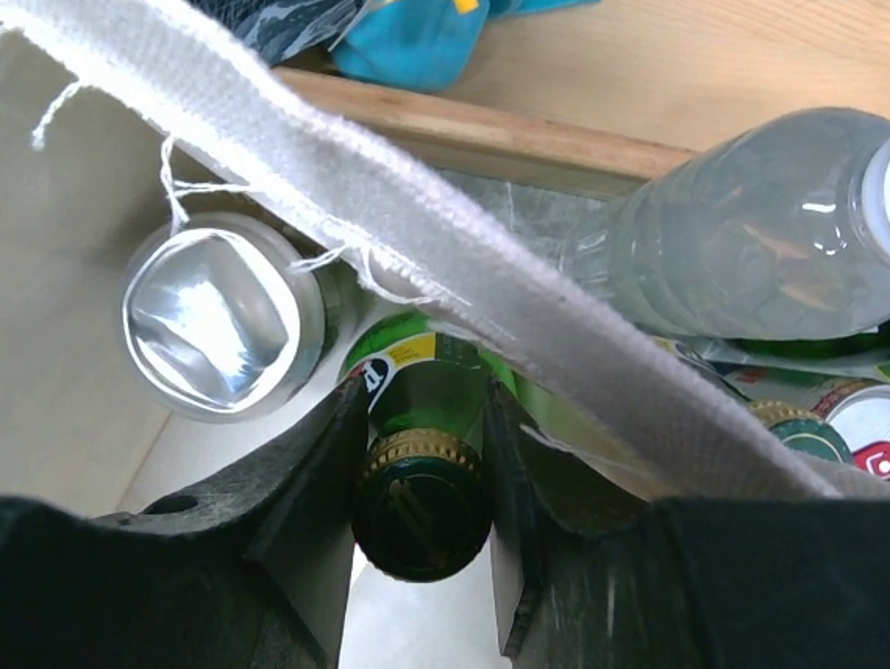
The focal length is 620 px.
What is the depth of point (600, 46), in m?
0.314
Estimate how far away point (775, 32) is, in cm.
32.1
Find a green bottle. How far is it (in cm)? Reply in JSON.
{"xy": [422, 516], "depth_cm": 11.6}
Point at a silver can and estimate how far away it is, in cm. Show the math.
Pixel: (224, 329)
Edge pixels: (145, 241), (294, 391)
Apparent size = √((294 − 145)² + (391 − 241)²) = 211 px
Real size ≈ 5.6 cm
Depth = focal length × real size / apparent size = 620 × 5.6 / 211 = 16.5 cm
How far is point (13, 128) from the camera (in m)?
0.106
